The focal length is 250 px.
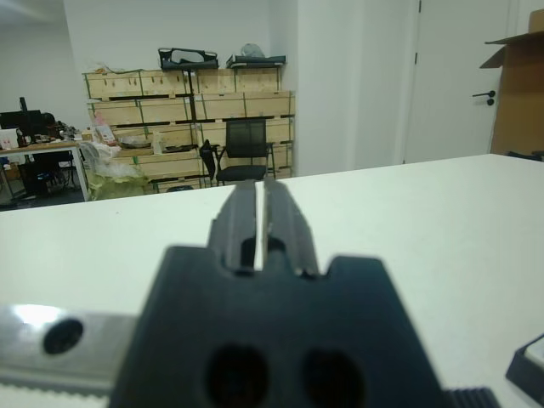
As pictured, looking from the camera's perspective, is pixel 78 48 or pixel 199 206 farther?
pixel 78 48

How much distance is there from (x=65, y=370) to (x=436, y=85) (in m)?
2.902

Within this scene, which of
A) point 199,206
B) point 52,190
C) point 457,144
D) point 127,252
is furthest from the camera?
point 52,190

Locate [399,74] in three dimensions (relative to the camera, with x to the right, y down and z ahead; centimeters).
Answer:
(140.8, -129.8, 247.6)

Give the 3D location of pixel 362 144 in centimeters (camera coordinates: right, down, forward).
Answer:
(112.9, -64.6, 268.4)

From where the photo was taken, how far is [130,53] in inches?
106.58

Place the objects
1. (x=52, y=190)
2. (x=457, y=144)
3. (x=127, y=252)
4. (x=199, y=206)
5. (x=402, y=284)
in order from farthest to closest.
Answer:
(x=52, y=190), (x=457, y=144), (x=199, y=206), (x=127, y=252), (x=402, y=284)

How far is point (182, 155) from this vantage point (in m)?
2.886

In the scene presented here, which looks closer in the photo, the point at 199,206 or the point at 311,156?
the point at 199,206

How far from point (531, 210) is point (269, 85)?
2.736 meters

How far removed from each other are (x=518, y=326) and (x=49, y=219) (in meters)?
0.674

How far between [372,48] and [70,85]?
4298 mm

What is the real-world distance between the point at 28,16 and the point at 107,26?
2.134 m

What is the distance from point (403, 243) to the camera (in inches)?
12.87

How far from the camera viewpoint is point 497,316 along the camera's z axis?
205 millimetres

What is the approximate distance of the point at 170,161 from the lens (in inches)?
113.13

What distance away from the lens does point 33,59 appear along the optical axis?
3.769 meters

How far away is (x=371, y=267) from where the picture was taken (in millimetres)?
62

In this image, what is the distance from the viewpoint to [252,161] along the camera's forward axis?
273.5 centimetres

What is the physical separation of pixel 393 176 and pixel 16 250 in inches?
29.61

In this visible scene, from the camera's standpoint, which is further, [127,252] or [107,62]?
[107,62]

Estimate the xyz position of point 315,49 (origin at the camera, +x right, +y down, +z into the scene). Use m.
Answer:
(0.557, -1.479, 2.379)

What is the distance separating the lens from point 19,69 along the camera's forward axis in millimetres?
3754
